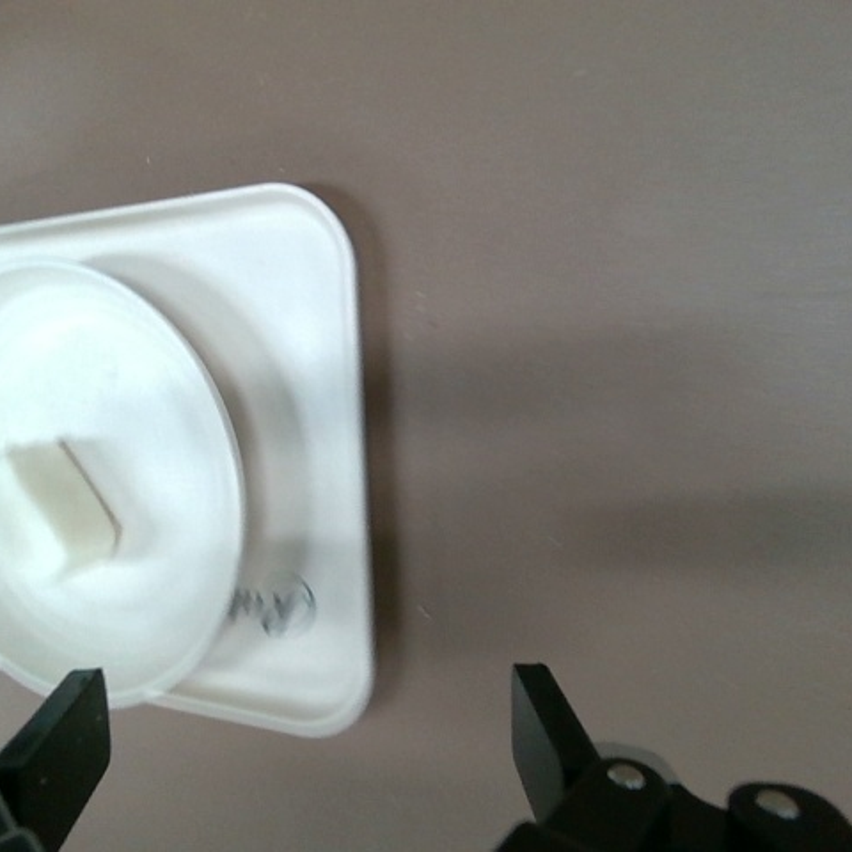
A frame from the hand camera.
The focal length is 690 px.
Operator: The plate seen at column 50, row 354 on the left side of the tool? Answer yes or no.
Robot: Yes.
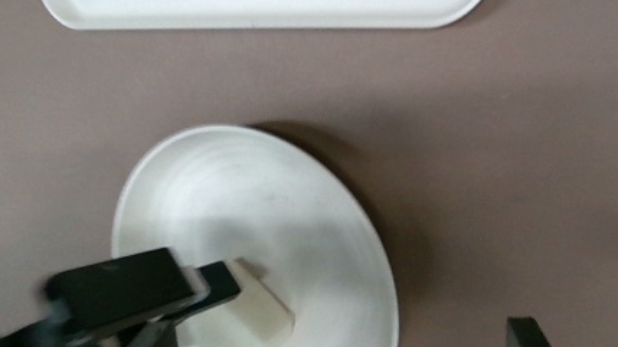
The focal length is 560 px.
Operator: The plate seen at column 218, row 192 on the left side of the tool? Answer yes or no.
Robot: Yes.
